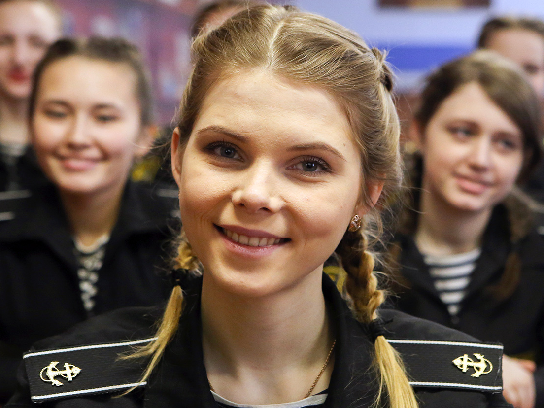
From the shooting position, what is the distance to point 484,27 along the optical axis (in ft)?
10.5

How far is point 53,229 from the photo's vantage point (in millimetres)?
2170

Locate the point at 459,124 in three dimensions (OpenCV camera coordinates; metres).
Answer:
(0.56, -0.24, 2.17)

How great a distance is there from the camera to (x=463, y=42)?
4.09m

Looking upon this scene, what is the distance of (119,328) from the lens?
140 cm

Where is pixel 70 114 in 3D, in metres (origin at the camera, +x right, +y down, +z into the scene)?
(-0.61, -0.27, 2.18)

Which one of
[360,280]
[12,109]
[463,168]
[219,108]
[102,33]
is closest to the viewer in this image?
[219,108]

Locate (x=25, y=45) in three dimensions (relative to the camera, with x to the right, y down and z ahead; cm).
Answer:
(-98, -63, 285)

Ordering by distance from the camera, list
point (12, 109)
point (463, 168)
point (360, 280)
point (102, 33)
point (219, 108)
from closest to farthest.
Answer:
point (219, 108) < point (360, 280) < point (463, 168) < point (12, 109) < point (102, 33)

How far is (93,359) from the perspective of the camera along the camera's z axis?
1.32 metres

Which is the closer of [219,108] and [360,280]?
[219,108]

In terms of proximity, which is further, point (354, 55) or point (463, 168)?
point (463, 168)

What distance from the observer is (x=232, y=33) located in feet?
4.39

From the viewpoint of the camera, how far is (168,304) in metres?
1.41

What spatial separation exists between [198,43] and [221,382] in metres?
0.65

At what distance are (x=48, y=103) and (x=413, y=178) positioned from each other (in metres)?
1.17

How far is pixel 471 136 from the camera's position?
216 centimetres

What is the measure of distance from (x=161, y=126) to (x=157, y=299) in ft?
3.88

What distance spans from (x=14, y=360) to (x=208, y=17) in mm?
1444

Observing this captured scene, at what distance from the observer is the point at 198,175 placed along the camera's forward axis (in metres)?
1.22

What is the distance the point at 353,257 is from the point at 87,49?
4.08 ft

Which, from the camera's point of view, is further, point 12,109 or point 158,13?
point 158,13

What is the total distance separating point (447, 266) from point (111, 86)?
1.17 meters
